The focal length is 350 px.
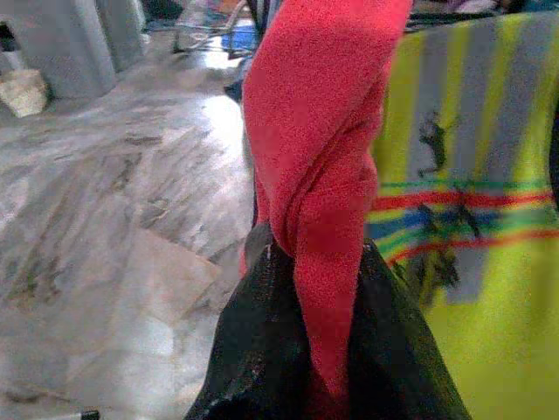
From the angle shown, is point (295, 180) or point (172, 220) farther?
point (172, 220)

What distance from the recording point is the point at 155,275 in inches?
38.60

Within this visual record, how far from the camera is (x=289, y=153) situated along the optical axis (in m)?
0.064

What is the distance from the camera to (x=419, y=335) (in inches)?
2.31

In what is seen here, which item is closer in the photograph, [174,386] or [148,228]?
[174,386]

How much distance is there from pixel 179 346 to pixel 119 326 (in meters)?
0.167

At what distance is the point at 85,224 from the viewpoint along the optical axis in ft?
3.683

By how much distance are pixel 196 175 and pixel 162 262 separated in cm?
39.2

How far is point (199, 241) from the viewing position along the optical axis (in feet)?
3.504

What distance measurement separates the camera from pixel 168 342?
0.842 metres

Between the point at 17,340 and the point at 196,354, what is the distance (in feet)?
1.455

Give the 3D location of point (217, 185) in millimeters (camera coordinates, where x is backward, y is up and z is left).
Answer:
(-1252, 68, 217)

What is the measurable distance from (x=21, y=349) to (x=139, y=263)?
1.060 feet

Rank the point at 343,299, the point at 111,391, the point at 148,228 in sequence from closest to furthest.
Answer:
the point at 343,299
the point at 111,391
the point at 148,228

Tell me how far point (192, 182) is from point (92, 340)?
598 millimetres

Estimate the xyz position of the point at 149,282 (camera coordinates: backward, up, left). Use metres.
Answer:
(-0.964, -0.209, 0.353)

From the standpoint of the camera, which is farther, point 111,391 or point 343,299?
point 111,391

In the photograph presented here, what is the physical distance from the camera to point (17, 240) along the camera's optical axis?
1.077 meters

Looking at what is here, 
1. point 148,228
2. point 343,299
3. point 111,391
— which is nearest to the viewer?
point 343,299

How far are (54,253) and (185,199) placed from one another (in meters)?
0.413

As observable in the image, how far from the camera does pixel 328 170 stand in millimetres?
62

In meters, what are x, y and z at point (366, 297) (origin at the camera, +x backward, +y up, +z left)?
(-0.061, -0.016, -0.015)

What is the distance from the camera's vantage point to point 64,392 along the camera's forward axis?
0.778 metres
